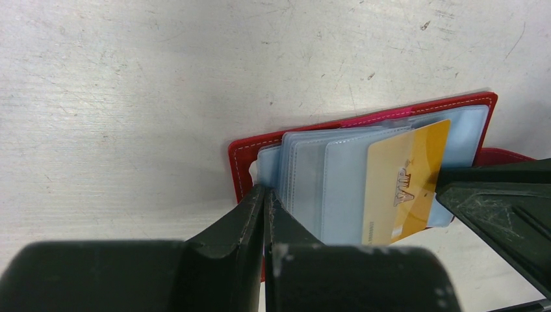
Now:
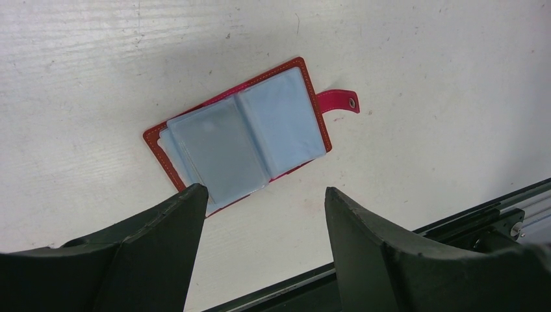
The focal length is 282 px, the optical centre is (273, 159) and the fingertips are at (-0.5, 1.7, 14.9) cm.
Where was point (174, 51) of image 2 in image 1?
[340, 22]
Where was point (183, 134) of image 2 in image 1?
[301, 165]
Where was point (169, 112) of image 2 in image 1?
[283, 120]
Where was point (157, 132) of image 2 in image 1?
[256, 148]
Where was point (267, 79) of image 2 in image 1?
[438, 112]
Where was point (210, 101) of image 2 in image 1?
[351, 123]
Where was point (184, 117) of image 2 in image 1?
[310, 136]
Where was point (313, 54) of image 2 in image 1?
[505, 92]
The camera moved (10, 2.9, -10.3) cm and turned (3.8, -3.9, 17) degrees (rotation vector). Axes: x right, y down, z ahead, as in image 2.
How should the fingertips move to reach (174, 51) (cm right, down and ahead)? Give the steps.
Same point in image 1: (340, 22)
Lens distortion: small
Without the rotation = (340, 22) rotated by (-3.8, 3.9, -17) degrees = (318, 27)
Parallax in x = 318 - 174 = 144 px
Pixels from centre = 318 - 273 = 45 px
Depth = (focal length × move right - pixels from centre × move ahead) / parallax = (282 × 10 - 45 × (-10.3)) / 144 = (2820 - (-463.5)) / 144 = 3283.5 / 144 = 22.8 cm
Right of the camera = (x - centre x) × depth / focal length = (174 - 273) × 22.8 / 282 = -8.0 cm
Down from the camera = (y - centre y) × depth / focal length = (51 - 159) × 22.8 / 282 = -8.7 cm
Offset = (right, down, depth) - fingertips = (-8.0, -8.7, 22.8) - (-0.5, 1.7, 14.9) = (-7.5, -10.4, 7.9) cm
Between the fingers? no
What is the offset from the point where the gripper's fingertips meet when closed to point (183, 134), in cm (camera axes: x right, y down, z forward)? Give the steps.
Same point in image 1: (301, 165)
Lens distortion: small
Without the rotation = (301, 165) rotated by (-3.8, 3.9, -17) degrees = (324, 172)
Parallax in x = 324 - 183 = 141 px
Pixels from centre = 324 - 273 = 51 px
Depth = (focal length × move right - pixels from centre × move ahead) / parallax = (282 × 10 - 51 × (-10.3)) / 141 = (2820 - (-525.3)) / 141 = 3345.3 / 141 = 23.7 cm
Right of the camera = (x - centre x) × depth / focal length = (183 - 273) × 23.7 / 282 = -7.6 cm
Down from the camera = (y - centre y) × depth / focal length = (134 - 159) × 23.7 / 282 = -2.1 cm
Offset = (right, down, depth) - fingertips = (-7.6, -2.1, 23.7) - (-0.5, 1.7, 14.9) = (-7.1, -3.8, 8.8) cm
Between the fingers? no
